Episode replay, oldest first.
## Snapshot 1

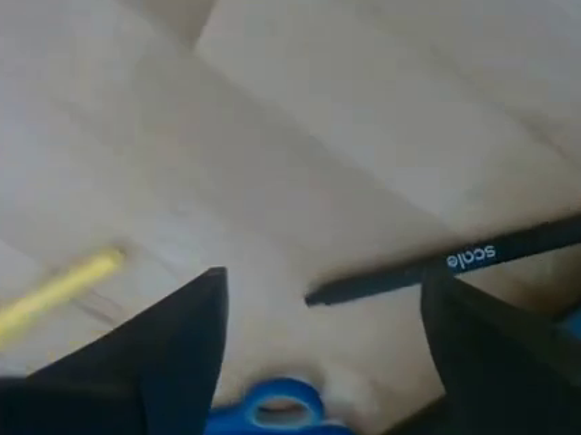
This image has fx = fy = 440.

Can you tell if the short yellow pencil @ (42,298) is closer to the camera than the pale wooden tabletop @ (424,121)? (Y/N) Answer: N
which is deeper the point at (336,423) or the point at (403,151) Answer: the point at (336,423)
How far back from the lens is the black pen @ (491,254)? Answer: 0.167 m
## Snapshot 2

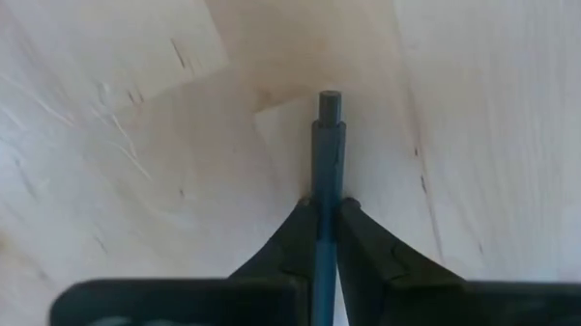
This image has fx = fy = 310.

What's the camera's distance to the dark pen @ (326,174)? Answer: 0.096 m
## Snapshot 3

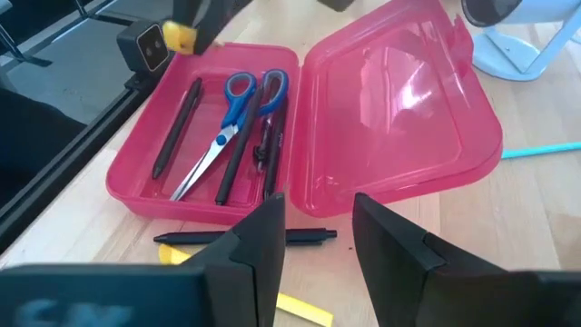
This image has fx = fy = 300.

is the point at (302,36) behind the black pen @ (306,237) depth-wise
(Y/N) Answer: Y
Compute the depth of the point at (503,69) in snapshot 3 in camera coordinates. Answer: 0.384 m
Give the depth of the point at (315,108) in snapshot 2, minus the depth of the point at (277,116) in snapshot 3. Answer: -0.212 m
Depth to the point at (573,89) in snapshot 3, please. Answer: 0.377 m
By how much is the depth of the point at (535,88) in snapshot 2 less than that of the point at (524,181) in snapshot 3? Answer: 0.190 m
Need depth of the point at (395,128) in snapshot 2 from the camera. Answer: 0.097 m
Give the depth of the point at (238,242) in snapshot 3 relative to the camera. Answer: 0.070 m
